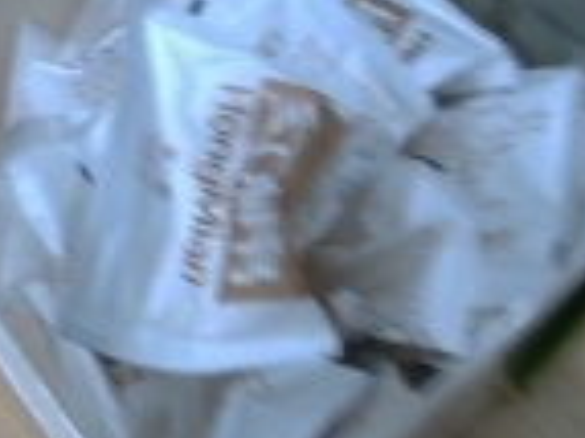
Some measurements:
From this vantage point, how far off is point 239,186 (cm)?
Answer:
15.7 cm
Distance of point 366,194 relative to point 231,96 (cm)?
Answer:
4.0 cm
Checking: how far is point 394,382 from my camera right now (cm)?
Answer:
18.2 cm
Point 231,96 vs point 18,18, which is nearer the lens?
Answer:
Point 231,96
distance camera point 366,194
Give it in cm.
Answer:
18.8 cm
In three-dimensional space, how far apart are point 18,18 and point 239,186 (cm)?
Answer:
8.4 cm
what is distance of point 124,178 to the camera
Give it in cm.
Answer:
15.0 cm
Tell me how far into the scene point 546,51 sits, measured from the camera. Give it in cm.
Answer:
21.4 cm
